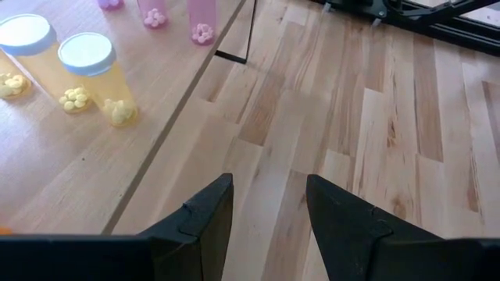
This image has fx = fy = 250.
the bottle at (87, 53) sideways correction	3.8in left
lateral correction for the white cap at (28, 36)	Left
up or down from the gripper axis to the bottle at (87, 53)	Up
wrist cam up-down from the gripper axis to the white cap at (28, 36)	2.5in up
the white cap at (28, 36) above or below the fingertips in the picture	Above
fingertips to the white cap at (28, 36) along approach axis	1.8in
